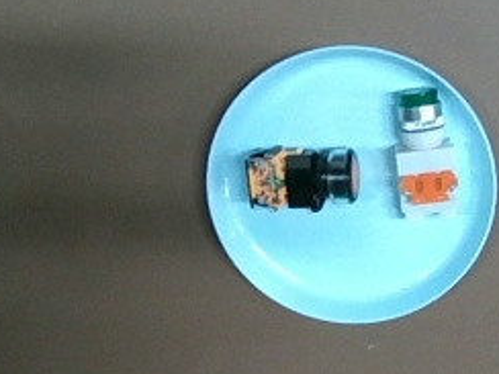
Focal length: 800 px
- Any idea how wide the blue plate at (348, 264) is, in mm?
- 184 millimetres
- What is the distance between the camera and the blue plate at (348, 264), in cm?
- 53.4 centimetres
